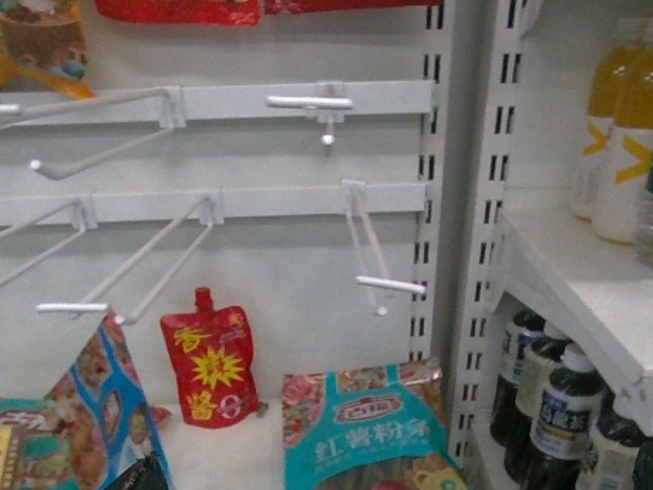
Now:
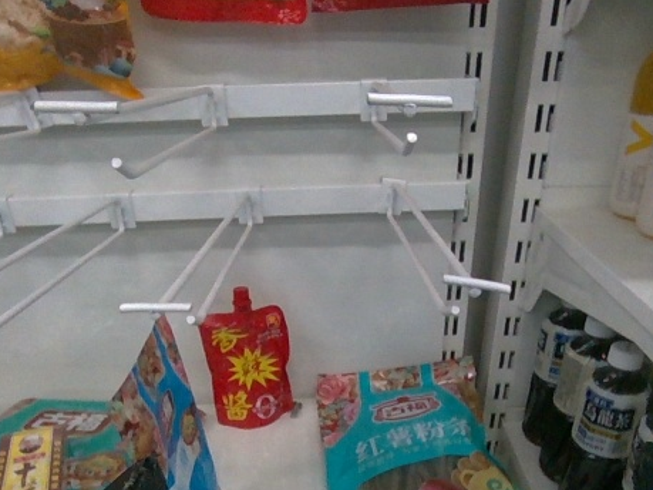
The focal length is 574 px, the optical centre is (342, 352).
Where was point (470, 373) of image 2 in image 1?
[436, 374]
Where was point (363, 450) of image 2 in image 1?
[322, 451]
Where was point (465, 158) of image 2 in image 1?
[427, 160]
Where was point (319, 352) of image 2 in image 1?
[287, 353]
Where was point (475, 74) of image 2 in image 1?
[434, 76]
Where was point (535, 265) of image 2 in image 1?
[499, 267]
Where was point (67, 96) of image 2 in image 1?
[23, 97]
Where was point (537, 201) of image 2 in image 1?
[499, 203]
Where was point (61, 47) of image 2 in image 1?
[14, 49]
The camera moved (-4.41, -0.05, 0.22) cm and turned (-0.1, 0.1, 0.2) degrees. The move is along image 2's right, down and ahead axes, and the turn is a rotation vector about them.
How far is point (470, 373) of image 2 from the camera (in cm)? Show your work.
Same point in image 1: (436, 374)
Lens distortion: small
With the camera's turn undone = (436, 374) rotated by (0.1, -0.1, -0.2) degrees = (435, 373)
Parallax in x = 435 − 470 = -35 px
Pixels from centre = 435 − 342 = 93 px
Depth = (focal length × move right − pixels from centre × move ahead) ÷ parallax = (574 × (-4.41) − 93 × 0.22) ÷ (-35) = (-2531.34 − 20.46) ÷ (-35) = -2551.8 ÷ (-35) = 72.9 cm
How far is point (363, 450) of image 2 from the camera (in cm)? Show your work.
Same point in image 1: (322, 451)
Lens distortion: small
With the camera's turn undone = (322, 451) rotated by (0.1, -0.1, -0.2) degrees = (321, 450)
Parallax in x = 321 − 363 = -42 px
Pixels from centre = 321 − 342 = -21 px
Depth = (focal length × move right − pixels from centre × move ahead) ÷ parallax = (574 × (-4.41) − (-21) × 0.22) ÷ (-42) = (-2531.34 − (-4.62)) ÷ (-42) = -2526.72 ÷ (-42) = 60.2 cm
